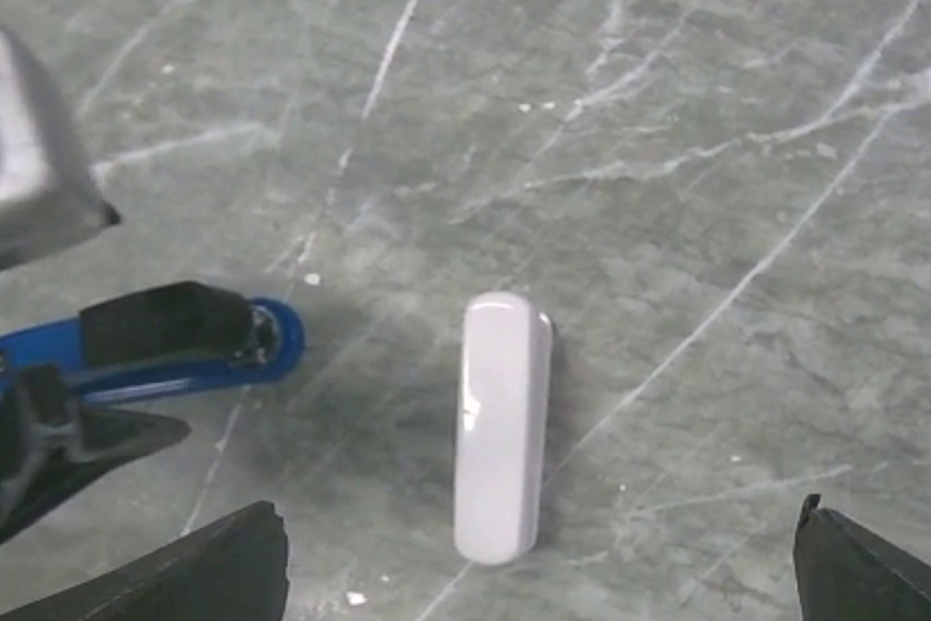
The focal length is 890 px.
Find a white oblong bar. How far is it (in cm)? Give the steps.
Position in the image: (506, 329)
Endpoints: (494, 564), (510, 292)
Size in pixels = sqrt((510 - 494)^2 + (564 - 292)^2) = 272 px
Actual size ≈ 10.3 cm
Depth = focal length * actual size / size in pixels = 890 * 10.3 / 272 = 33.7 cm
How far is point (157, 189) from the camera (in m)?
0.411
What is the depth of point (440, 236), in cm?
39.3
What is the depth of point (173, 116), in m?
0.414
